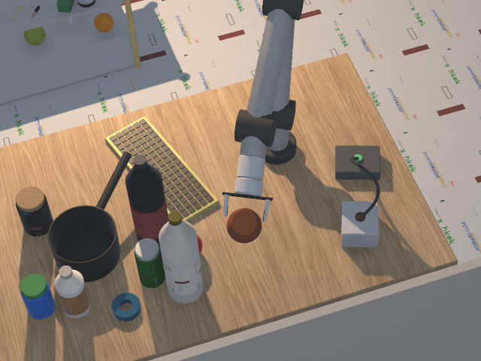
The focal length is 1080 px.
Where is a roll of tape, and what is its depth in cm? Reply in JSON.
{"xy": [122, 301], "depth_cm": 262.9}
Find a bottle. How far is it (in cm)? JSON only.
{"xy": [72, 292], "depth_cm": 253.0}
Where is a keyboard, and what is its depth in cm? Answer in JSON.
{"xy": [170, 165], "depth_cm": 286.5}
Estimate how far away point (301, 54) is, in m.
4.065
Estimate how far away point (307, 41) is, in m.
4.103
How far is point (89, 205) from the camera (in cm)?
270.2
